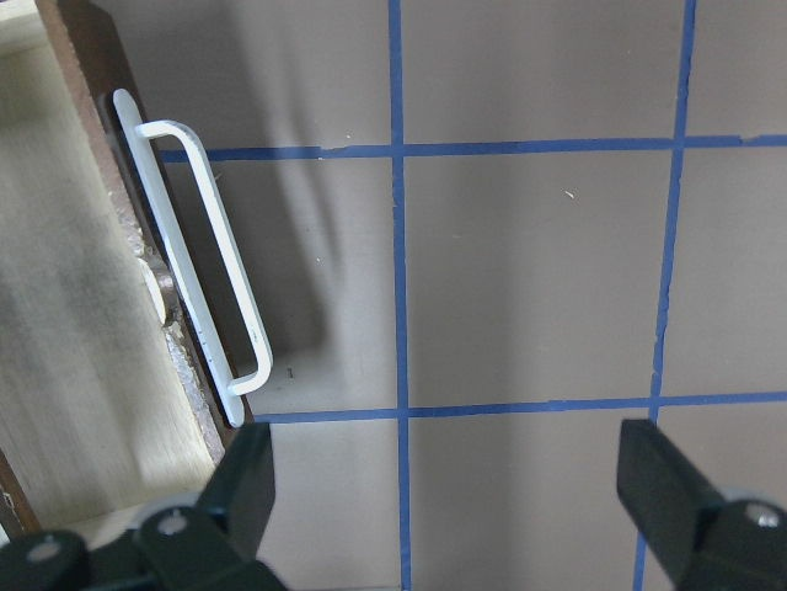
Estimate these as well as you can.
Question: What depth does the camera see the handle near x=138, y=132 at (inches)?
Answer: Roughly 12.4 inches from the viewpoint.

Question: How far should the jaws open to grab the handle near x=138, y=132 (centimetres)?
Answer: Somewhere near 3.8 centimetres.

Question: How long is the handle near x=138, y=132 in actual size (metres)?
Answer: 0.166 metres or so.

